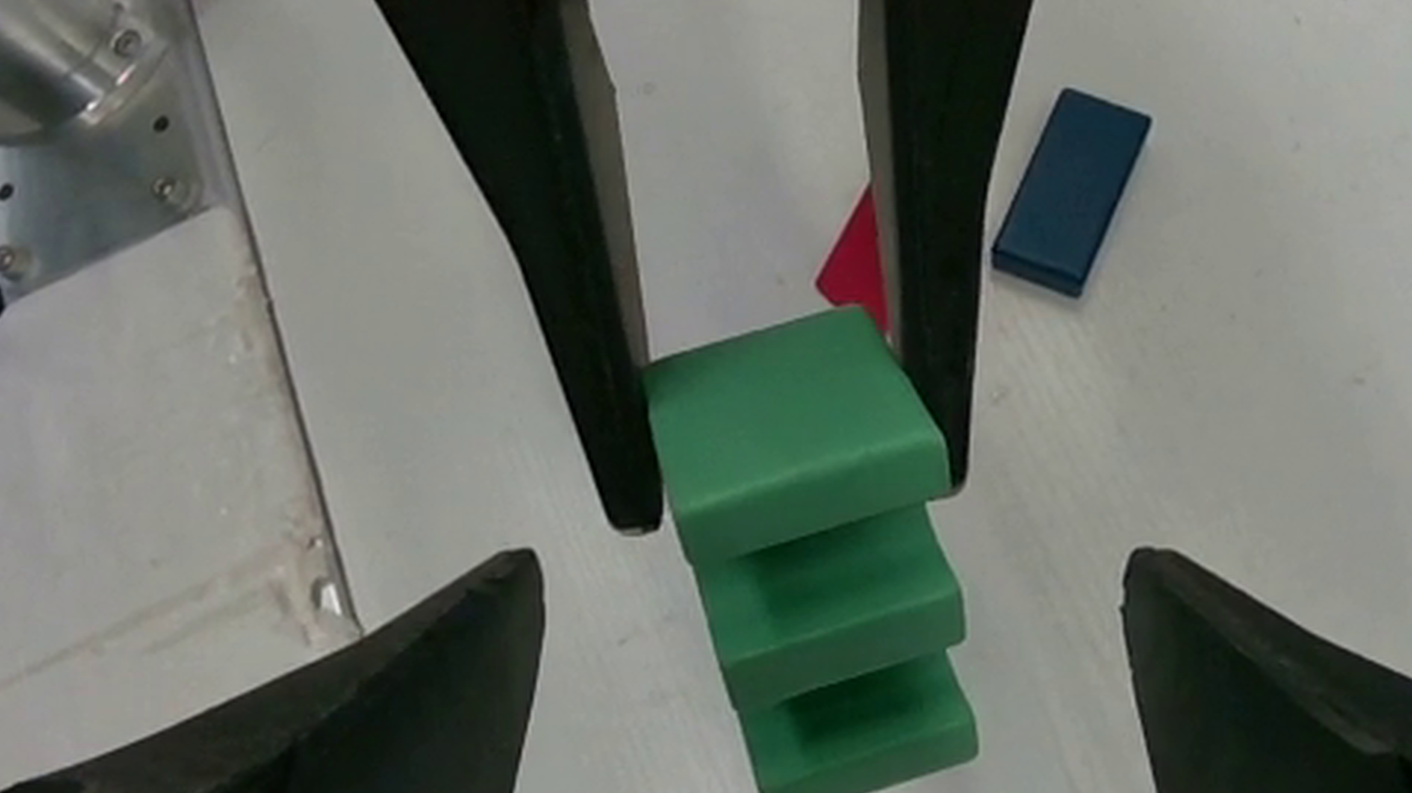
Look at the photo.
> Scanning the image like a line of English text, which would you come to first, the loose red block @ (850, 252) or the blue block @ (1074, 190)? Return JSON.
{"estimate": "the loose red block"}
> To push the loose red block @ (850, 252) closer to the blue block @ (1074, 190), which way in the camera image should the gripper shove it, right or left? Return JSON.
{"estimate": "right"}
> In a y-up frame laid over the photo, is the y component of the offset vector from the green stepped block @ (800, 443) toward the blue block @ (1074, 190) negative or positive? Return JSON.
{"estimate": "positive"}
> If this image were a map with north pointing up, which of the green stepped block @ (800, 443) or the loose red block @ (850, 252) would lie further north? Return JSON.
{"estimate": "the loose red block"}
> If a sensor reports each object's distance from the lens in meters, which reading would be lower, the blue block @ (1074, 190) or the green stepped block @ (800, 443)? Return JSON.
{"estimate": "the green stepped block"}
